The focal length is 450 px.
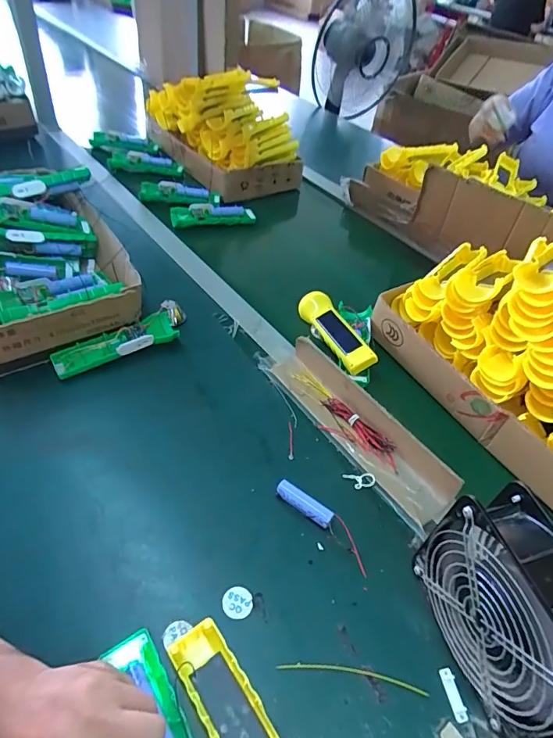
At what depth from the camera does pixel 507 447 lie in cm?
54.3

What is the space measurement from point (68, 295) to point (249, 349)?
0.27m

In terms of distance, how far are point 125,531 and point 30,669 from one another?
15.0 centimetres

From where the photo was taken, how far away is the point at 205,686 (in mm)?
366

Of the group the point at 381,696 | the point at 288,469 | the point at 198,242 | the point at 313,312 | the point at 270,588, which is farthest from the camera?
the point at 198,242

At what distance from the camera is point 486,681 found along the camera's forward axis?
0.35 metres

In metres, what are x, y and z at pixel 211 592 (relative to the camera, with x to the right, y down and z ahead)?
(-0.061, 0.210, 0.421)

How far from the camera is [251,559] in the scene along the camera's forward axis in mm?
444

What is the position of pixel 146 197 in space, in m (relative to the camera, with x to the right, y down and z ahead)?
(-0.283, -0.374, 0.976)

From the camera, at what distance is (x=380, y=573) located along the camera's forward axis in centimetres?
44.5

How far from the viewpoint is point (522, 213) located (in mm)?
751

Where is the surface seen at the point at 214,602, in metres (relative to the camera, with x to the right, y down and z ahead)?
(-0.058, 0.216, 0.416)

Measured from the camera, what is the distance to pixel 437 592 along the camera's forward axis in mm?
401

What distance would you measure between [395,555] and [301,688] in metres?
0.15

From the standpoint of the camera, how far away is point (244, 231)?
46.00 inches

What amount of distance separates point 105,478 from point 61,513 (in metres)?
0.06

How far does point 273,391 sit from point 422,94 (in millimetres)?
2010

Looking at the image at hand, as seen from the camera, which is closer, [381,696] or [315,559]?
[381,696]

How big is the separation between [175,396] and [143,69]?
6.234 ft

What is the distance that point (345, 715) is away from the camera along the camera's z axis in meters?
0.36

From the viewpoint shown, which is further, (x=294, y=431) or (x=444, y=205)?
(x=444, y=205)

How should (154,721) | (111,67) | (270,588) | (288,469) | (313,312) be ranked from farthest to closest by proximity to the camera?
(111,67)
(313,312)
(288,469)
(270,588)
(154,721)

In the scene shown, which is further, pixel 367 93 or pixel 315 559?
pixel 367 93
